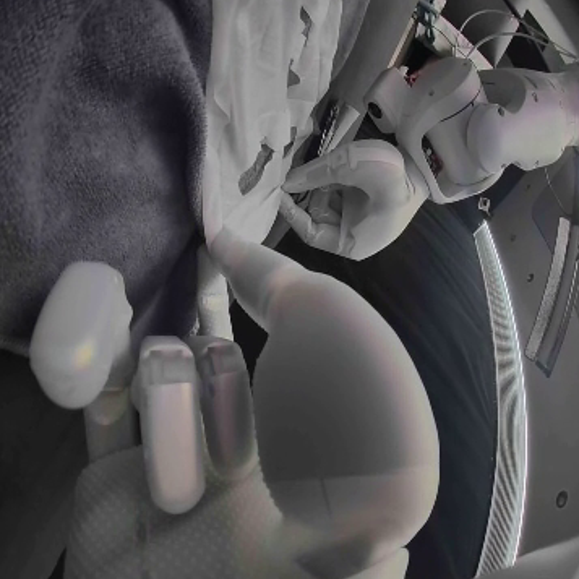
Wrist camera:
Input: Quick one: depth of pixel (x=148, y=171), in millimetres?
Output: Close to 76 mm.
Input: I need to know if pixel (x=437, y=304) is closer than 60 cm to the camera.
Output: no
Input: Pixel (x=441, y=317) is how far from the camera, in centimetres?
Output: It's 118.6 cm away.
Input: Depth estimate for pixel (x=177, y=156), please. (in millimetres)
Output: Around 87 mm.
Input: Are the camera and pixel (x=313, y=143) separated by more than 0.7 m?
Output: no
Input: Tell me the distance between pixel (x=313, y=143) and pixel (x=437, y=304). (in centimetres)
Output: About 129.3 cm.
